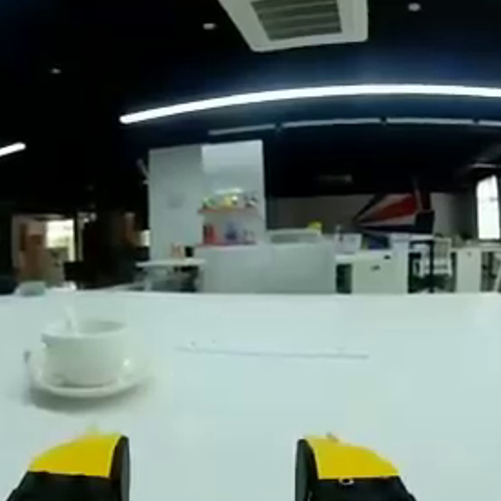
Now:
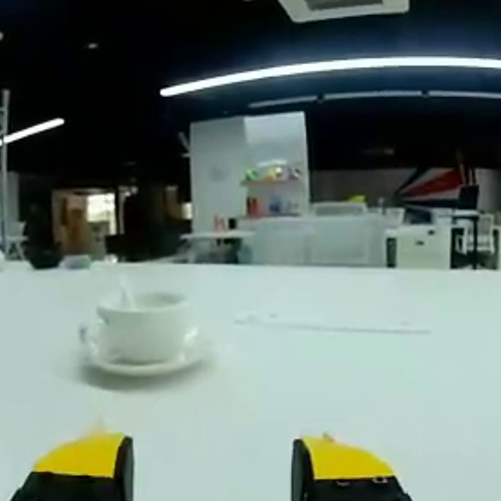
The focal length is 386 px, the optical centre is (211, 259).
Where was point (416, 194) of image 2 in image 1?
[373, 219]
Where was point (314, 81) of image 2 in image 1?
[272, 109]
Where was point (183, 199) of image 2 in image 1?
[140, 226]
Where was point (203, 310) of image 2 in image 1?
[143, 337]
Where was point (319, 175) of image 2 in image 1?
[276, 203]
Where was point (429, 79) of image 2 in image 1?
[387, 106]
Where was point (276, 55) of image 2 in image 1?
[235, 83]
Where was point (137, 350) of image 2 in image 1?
[79, 374]
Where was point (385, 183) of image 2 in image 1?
[342, 209]
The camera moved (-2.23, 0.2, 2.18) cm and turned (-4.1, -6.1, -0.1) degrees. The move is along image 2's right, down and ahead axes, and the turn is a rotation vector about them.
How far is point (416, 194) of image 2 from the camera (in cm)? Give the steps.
In image 1: (373, 219)
Lens distortion: too large to triangulate
Depth ≈ 478.7 cm
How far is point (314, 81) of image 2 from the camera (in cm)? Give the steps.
In image 1: (272, 109)
Lens distortion: too large to triangulate
Depth ≈ 435.6 cm
